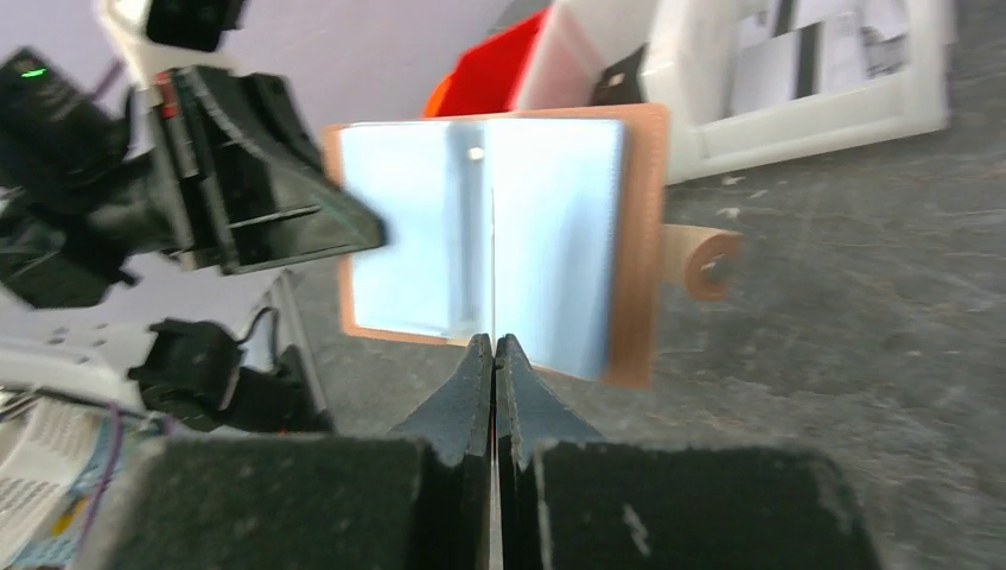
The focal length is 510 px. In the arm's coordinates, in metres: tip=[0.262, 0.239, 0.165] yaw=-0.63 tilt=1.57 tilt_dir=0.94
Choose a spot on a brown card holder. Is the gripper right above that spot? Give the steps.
Brown card holder: at (651, 244)
Where the gripper would land: (701, 481)
Error right in the picture: about 0.042 m, ignoring height (the point only appears left of the landing spot because of the viewpoint)
Error up in the picture: about 0.039 m
Picture right, in the arm's axes = (cos(yaw), sin(yaw)) = (cos(-0.63), sin(-0.63)) = (0.808, -0.589)
Picture up, in the arm's axes = (-sin(yaw), cos(yaw)) = (0.589, 0.808)
Move = error right * picture right + error up * picture up = 0.042 * (0.808, -0.589) + 0.039 * (0.589, 0.808) = (0.057, 0.007) m
New position = tip + move = (0.262, 0.239) + (0.057, 0.007) = (0.319, 0.246) m
Length of the move = sqrt(0.057^2 + 0.007^2) = 0.057 m
Lined up (within 0.02 m)? 0.057 >= 0.02, so no
